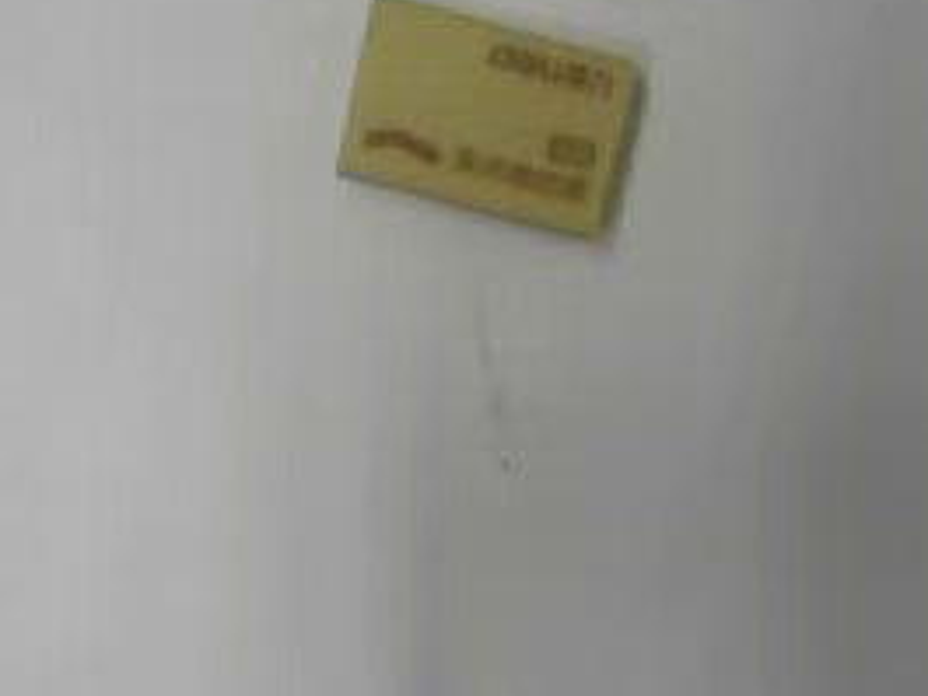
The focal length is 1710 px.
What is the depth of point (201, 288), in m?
0.205
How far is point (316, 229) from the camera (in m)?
0.204
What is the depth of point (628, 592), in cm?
21.4
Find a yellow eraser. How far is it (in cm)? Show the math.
Pixel: (478, 113)
Endpoints: (359, 82), (626, 153)
Size in the image = √((626 - 359)² + (153 - 82)²) = 276 px
Physical size ≈ 3.1 cm
Depth = focal length × physical size / size in the image = 1710 × 3.1 / 276 = 19.2 cm
